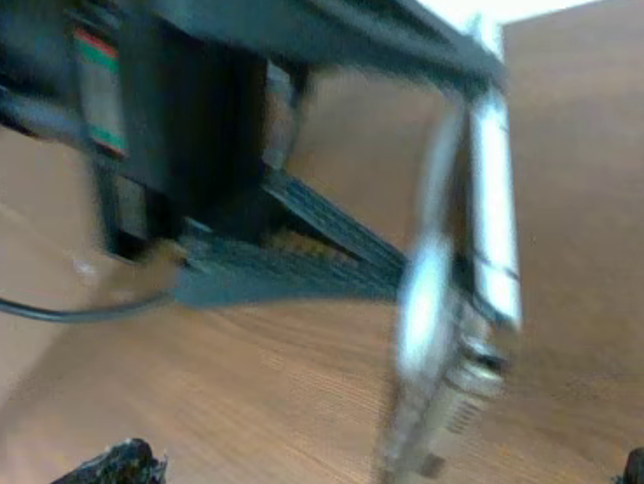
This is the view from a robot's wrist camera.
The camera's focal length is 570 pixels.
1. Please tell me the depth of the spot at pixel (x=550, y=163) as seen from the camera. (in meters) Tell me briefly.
Measured from the camera, the spot at pixel (x=550, y=163) is 0.415 meters away.
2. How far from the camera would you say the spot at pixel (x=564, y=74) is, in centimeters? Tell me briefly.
The spot at pixel (x=564, y=74) has a depth from the camera of 47.7 centimeters.
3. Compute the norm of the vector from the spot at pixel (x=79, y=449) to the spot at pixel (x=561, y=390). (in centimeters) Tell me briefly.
distance from the spot at pixel (x=79, y=449) to the spot at pixel (x=561, y=390) is roughly 48.1 centimeters
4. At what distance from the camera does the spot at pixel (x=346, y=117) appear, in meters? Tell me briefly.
From the lens, the spot at pixel (x=346, y=117) is about 0.707 meters away.
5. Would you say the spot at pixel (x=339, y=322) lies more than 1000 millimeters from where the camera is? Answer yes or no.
no
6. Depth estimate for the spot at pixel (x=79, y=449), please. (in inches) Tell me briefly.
The spot at pixel (x=79, y=449) has a depth from the camera of 22.7 inches.
